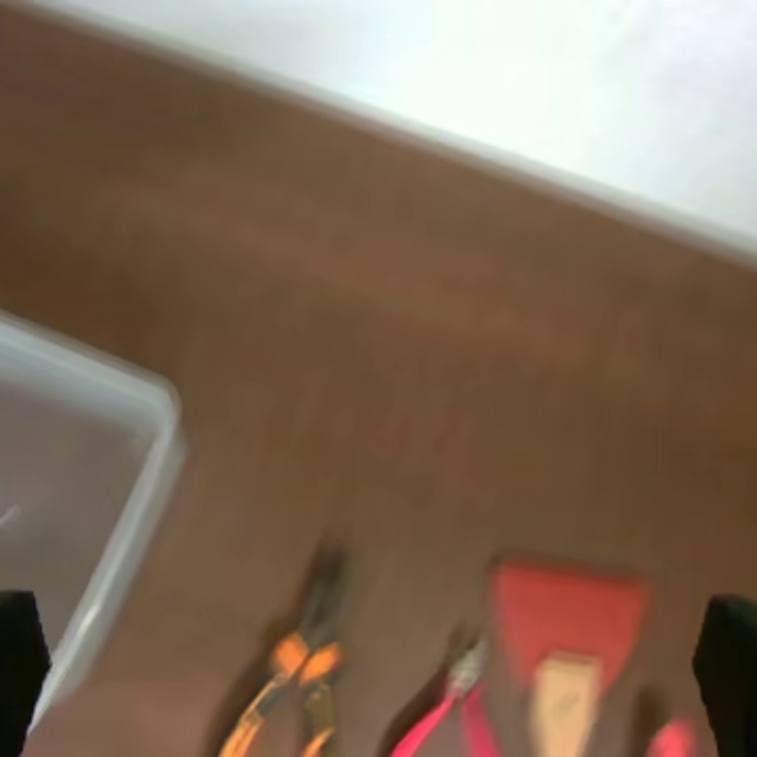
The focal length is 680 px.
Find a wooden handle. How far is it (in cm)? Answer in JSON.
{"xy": [564, 697], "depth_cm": 40.6}
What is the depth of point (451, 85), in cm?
48.3
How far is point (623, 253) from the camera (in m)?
0.521
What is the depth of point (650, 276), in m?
0.516
